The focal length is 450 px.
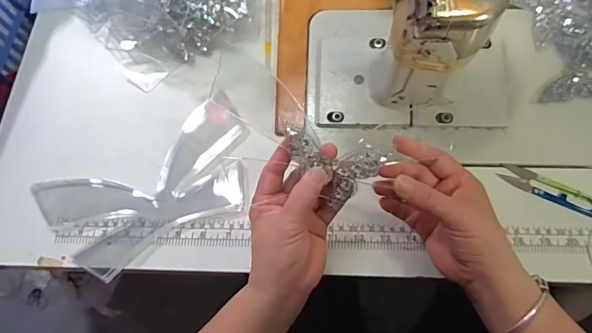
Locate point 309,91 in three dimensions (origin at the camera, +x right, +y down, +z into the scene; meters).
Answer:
(0.015, -0.082, 0.487)

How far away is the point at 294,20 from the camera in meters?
0.506

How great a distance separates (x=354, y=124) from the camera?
47.1cm

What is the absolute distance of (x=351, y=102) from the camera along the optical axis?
47.2 cm

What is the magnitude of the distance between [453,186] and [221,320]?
23.1 cm

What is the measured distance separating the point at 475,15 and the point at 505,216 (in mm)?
222

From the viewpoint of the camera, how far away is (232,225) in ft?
1.515

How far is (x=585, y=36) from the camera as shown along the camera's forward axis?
1.467 feet

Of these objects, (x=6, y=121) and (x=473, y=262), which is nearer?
(x=473, y=262)

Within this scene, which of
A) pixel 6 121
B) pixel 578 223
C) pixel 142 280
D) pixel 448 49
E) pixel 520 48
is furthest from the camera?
pixel 142 280

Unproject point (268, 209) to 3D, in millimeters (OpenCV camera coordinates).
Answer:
(-22, 36, 385)

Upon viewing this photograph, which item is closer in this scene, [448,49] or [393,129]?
[448,49]

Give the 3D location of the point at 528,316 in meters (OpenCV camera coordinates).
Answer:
(0.181, 0.117, 0.342)

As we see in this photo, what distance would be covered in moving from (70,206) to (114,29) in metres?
0.212

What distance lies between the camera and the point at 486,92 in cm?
45.8

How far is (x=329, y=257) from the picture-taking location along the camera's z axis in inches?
17.45

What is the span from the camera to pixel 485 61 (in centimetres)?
46.3

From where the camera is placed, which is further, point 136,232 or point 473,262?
point 136,232

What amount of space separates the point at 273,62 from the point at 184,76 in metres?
0.105

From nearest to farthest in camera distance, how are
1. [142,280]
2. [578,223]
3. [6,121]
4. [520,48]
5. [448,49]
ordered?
[448,49] → [578,223] → [520,48] → [6,121] → [142,280]

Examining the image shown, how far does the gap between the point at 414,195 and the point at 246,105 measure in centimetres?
23.2

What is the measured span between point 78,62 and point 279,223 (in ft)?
1.146

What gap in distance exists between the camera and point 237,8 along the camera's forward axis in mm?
490
